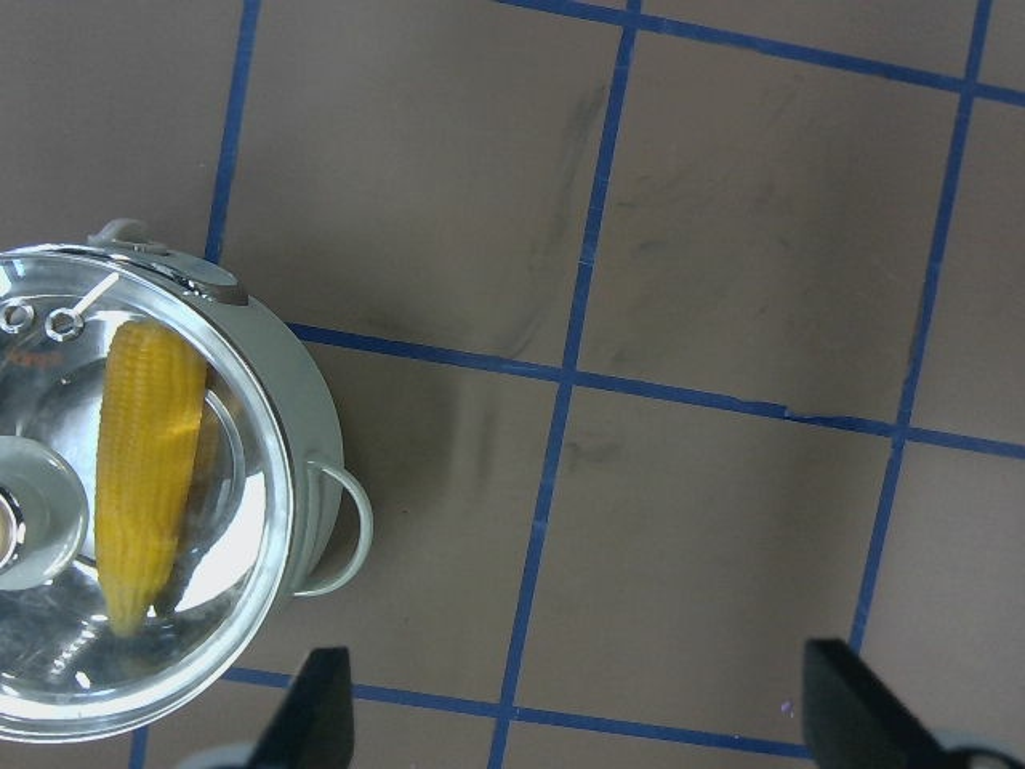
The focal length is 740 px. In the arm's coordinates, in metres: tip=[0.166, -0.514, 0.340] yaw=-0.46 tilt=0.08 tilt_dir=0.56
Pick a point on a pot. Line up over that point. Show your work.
Pot: pixel (268, 479)
Going straight down, the gripper lands at: (514, 458)
Offset right in the image ≈ -0.128 m
Offset up in the image ≈ 0.009 m (as if seen from straight overhead; perspective puts the point's pixel below the landing spot)
Image right, in the arm's axes = (cos(yaw), sin(yaw)) = (cos(-0.46), sin(-0.46)) = (0.896, -0.444)
Image up, in the arm's axes = (-sin(yaw), cos(yaw)) = (0.444, 0.896)
Move = offset right × image right + offset up × image up = -0.128 × (0.896, -0.444) + 0.009 × (0.444, 0.896) = (-0.111, 0.065) m
Goal = tip + move = (0.166, -0.514) + (-0.111, 0.065) = (0.055, -0.449) m
Distance to move = √((-0.111)² + 0.065²) = 0.129 m
Lined up to begin with (within 0.02 m)? 0.129 ≥ 0.02, so no
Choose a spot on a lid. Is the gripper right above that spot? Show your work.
Lid: pixel (130, 604)
Going straight down, the gripper lands at: (514, 458)
Offset right in the image ≈ -0.219 m
Offset up in the image ≈ -0.066 m
Image right, in the arm's axes = (cos(yaw), sin(yaw)) = (cos(-0.46), sin(-0.46)) = (0.896, -0.444)
Image up, in the arm's axes = (-sin(yaw), cos(yaw)) = (0.444, 0.896)
Move = offset right × image right + offset up × image up = -0.219 × (0.896, -0.444) + (-0.066) × (0.444, 0.896) = (-0.226, 0.038) m
Goal = tip + move = (0.166, -0.514) + (-0.226, 0.038) = (-0.060, -0.476) m
Distance to move = √((-0.226)² + 0.038²) = 0.229 m
Lined up (within 0.02 m)? 0.229 ≥ 0.02, so no
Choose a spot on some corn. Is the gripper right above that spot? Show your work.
Corn: pixel (154, 385)
Going straight down, the gripper lands at: (514, 458)
Offset right in the image ≈ -0.196 m
Offset up in the image ≈ 0.057 m
Image right, in the arm's axes = (cos(yaw), sin(yaw)) = (cos(-0.46), sin(-0.46)) = (0.896, -0.444)
Image up, in the arm's axes = (-sin(yaw), cos(yaw)) = (0.444, 0.896)
Move = offset right × image right + offset up × image up = -0.196 × (0.896, -0.444) + 0.057 × (0.444, 0.896) = (-0.150, 0.138) m
Goal = tip + move = (0.166, -0.514) + (-0.150, 0.138) = (0.016, -0.376) m
Distance to move = √((-0.150)² + 0.138²) = 0.204 m
Lined up (within 0.02 m)? 0.204 ≥ 0.02, so no
